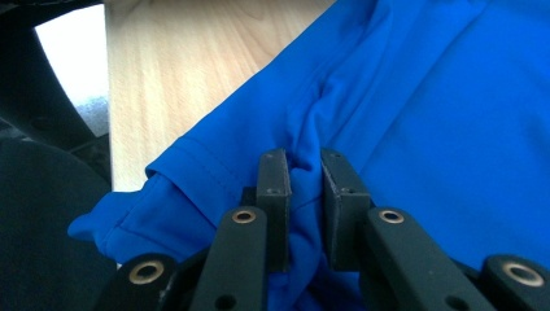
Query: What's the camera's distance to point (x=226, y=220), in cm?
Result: 6.7 centimetres
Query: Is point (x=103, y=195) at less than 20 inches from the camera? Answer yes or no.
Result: yes
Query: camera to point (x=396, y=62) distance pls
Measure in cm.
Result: 14.1 centimetres
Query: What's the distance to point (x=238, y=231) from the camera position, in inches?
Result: 2.5 inches
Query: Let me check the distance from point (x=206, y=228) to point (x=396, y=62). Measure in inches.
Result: 4.7 inches
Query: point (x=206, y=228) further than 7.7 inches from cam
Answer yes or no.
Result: no
